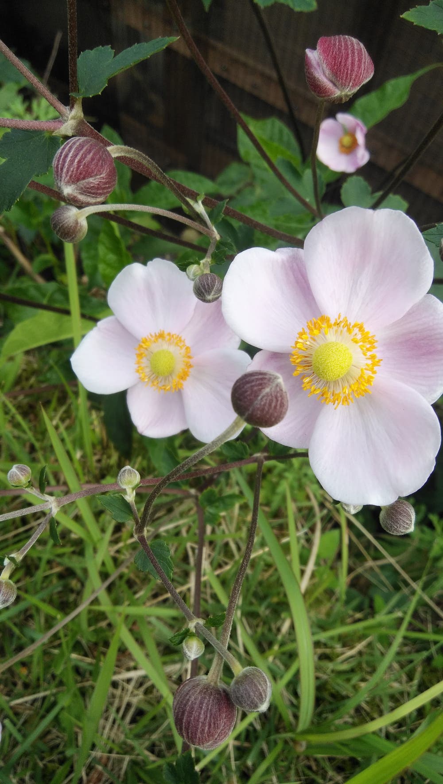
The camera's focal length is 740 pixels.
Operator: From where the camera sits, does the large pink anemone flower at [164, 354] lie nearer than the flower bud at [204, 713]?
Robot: no
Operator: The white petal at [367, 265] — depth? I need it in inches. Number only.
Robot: 6.8
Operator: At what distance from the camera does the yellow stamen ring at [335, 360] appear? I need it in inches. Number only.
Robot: 6.8
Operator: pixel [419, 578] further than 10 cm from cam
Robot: yes
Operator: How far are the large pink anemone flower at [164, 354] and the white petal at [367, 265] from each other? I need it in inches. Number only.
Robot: 3.0
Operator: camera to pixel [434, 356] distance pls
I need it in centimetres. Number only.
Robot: 17.2
